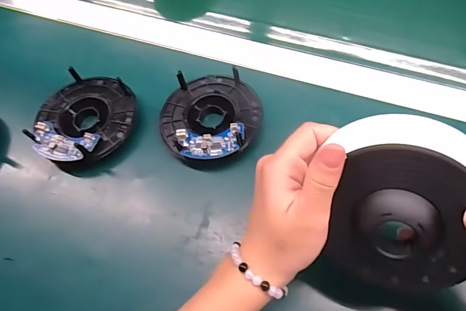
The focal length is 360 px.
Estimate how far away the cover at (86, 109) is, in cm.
36.6
